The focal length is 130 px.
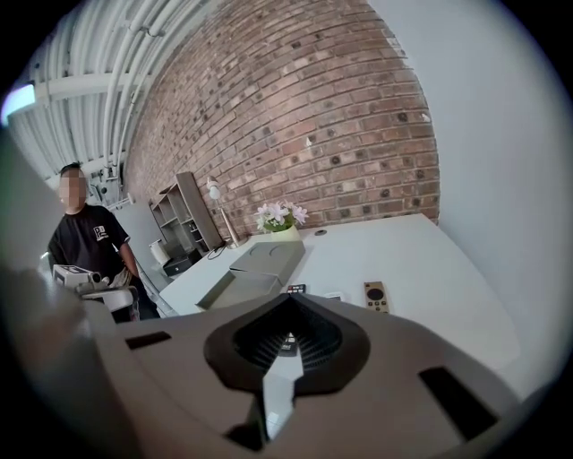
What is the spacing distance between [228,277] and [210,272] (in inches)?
7.63

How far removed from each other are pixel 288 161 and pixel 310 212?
26.4cm

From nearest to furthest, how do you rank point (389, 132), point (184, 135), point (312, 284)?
point (312, 284)
point (389, 132)
point (184, 135)

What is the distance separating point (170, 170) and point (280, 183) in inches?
44.71

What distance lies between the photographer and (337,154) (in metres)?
0.508

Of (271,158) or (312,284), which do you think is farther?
(271,158)

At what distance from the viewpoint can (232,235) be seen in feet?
2.634

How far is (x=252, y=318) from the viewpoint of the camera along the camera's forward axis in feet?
0.226

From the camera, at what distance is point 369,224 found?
54.2 cm

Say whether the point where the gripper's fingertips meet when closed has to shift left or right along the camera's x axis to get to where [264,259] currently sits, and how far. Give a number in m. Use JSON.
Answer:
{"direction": "left", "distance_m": 0.082}

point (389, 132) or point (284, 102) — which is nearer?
point (389, 132)

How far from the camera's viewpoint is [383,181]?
483 millimetres

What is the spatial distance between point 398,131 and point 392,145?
0.214 ft

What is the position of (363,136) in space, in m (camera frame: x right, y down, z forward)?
(0.293, -0.360, 0.436)

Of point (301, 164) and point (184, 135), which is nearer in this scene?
point (301, 164)

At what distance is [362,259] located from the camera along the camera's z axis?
37.6 centimetres

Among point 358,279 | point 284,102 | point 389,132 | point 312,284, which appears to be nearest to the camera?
point 358,279

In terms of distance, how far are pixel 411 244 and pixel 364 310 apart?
43.9 centimetres

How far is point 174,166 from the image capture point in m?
0.908

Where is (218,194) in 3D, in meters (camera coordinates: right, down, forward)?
(-0.334, -0.158, 0.585)

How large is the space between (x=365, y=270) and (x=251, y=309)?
1.151ft

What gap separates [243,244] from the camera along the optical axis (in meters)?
0.796

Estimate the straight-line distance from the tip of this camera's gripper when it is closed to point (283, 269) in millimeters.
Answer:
287

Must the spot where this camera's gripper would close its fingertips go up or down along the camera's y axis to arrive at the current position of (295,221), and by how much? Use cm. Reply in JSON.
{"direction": "up", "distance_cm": 7.9}

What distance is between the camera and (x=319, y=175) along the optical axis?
57.4 centimetres

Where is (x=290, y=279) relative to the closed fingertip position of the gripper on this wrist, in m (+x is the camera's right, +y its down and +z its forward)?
(0.009, 0.106, 0.295)

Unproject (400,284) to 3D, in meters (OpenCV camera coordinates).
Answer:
(0.259, 0.133, 0.250)
